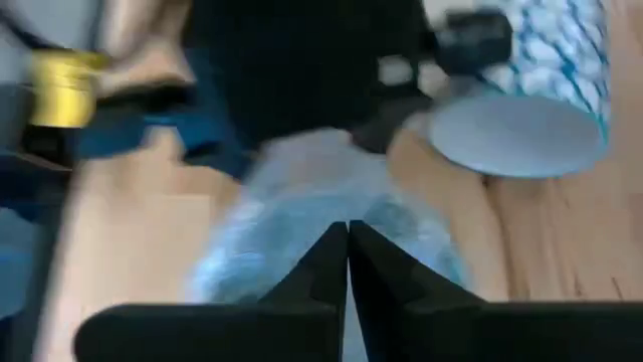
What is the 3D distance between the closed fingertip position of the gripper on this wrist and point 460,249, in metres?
0.110

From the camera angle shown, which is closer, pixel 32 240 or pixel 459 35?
pixel 459 35

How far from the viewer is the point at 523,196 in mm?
198

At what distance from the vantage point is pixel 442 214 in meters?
0.196

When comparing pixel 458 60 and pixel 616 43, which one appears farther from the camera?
pixel 616 43

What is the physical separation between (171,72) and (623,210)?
0.982 feet

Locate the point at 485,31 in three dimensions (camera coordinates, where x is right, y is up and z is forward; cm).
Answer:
(6.1, 5.6, 12.0)

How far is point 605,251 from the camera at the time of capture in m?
0.189

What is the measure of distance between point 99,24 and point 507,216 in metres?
0.303

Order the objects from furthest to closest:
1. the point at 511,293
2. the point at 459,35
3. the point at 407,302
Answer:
the point at 511,293 > the point at 459,35 > the point at 407,302

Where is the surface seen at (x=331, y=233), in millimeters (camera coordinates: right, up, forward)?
(3, -14, 90)

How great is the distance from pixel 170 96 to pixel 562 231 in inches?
8.69

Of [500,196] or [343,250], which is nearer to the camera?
[343,250]

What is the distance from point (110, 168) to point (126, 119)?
0.346 feet

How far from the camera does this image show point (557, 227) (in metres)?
0.193

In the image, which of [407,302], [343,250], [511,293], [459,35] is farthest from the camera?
[511,293]

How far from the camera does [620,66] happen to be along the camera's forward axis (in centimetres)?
21.8

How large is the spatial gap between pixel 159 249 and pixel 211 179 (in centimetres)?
5.1

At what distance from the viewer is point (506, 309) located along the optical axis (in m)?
0.035

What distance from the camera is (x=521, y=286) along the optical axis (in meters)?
0.185

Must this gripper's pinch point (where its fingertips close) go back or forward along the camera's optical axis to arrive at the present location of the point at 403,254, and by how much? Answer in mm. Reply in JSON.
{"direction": "back", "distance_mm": 32}

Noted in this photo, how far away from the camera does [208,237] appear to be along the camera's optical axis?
194 mm

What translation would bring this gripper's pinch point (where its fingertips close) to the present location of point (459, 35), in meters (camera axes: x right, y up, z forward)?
(0.041, 0.074, 0.013)

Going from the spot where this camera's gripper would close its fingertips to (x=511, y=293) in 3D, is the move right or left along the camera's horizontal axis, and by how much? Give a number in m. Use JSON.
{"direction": "right", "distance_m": 0.097}

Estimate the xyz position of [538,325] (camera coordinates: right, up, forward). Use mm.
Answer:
(23, -15, 34)

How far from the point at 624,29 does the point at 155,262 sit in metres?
0.345

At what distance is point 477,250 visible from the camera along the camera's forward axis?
190 mm
